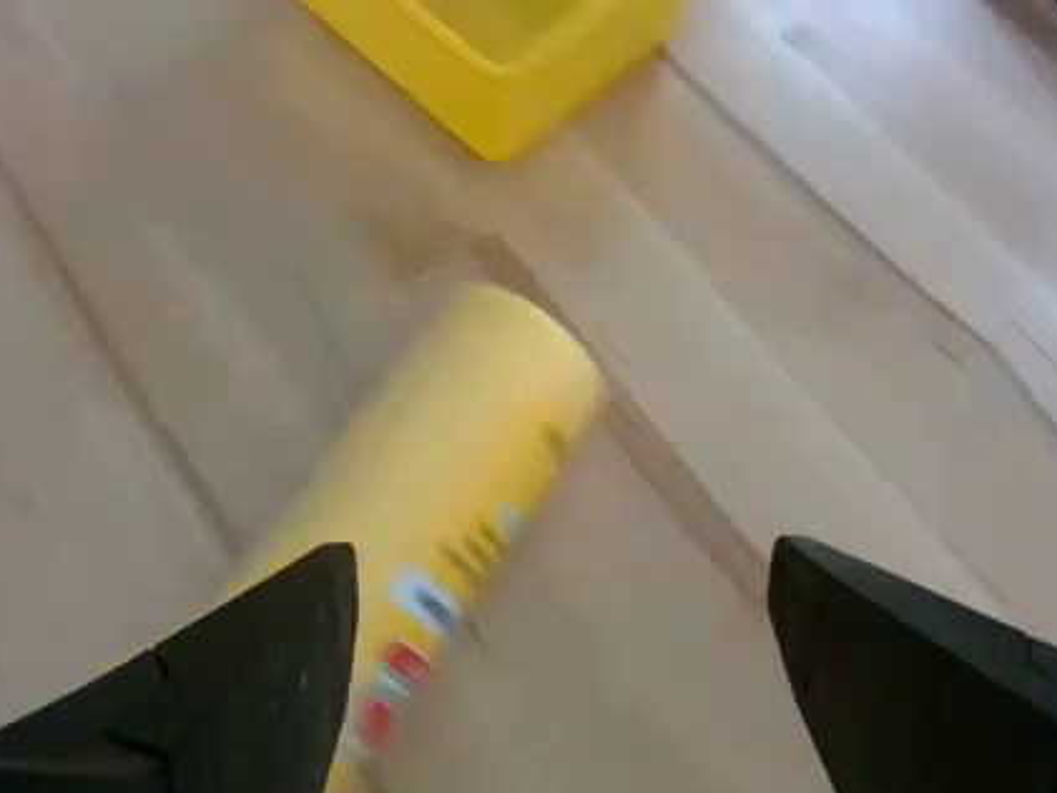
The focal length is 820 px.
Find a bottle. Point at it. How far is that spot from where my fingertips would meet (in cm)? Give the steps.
Where the fingertips would meet: at (585, 584), depth: about 10.9 cm
Bottle: at (435, 503), depth: about 18.4 cm
Ahead = object depth - fingertip depth = 18.4 - 10.9 = 7.5 cm
Right of the fingertips: about -2.6 cm
Down from the fingertips: about -0.5 cm
Total distance = sqrt(ahead^2 + right^2 + down^2) = sqrt(7.5^2 + (-2.6)^2 + (-0.5)^2) = 8.0 cm
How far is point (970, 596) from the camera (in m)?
0.222
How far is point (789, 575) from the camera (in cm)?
11.1
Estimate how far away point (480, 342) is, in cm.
19.8
